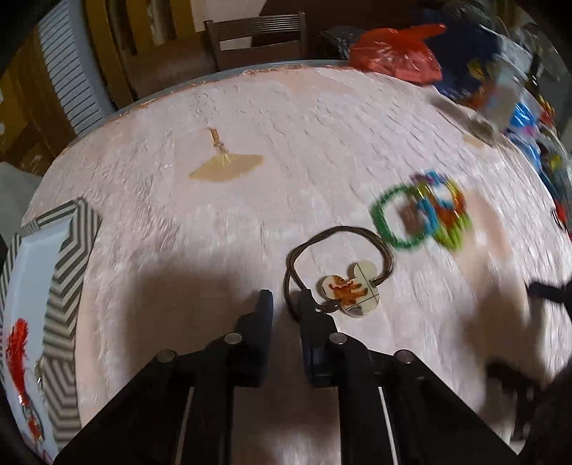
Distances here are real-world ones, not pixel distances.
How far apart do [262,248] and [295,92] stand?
27.6 centimetres

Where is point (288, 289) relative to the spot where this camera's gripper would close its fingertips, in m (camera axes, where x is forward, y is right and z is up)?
(0.001, 0.001, 0.005)

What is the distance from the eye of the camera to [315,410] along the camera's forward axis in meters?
0.093

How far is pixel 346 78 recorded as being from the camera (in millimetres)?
337

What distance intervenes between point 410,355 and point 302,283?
8.0 cm

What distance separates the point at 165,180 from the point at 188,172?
0.084 feet

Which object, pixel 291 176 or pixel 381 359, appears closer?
pixel 381 359

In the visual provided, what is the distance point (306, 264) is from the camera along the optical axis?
5.52 inches

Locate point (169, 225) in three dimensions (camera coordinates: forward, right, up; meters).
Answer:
(0.160, -0.095, 0.012)

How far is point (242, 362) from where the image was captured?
0.072 meters

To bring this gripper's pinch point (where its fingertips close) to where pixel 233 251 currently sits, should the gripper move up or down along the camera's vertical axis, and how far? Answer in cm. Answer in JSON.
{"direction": "up", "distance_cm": 2.7}

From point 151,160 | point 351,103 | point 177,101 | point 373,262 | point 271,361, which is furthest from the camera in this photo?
point 177,101

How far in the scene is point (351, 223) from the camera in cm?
15.6

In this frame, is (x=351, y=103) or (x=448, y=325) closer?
(x=448, y=325)

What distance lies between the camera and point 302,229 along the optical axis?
0.506ft

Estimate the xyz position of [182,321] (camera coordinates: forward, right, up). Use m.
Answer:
(0.121, -0.066, -0.051)

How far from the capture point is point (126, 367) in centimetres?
10.1

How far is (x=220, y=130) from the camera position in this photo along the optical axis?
23.2 cm

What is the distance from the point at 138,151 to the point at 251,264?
0.240 m

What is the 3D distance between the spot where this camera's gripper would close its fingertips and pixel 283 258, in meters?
0.026

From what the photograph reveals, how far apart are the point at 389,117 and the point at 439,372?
30.4cm

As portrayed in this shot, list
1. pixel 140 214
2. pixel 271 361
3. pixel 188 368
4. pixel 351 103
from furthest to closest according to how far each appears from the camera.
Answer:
pixel 351 103
pixel 140 214
pixel 271 361
pixel 188 368

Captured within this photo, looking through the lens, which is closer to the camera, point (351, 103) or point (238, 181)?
point (238, 181)

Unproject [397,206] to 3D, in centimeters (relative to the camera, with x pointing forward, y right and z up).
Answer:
(16.3, 9.1, 2.8)

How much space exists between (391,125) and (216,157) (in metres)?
0.220

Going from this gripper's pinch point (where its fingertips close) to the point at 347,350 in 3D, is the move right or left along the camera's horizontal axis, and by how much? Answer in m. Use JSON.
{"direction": "right", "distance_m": 0.022}

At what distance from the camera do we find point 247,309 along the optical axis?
0.412 ft
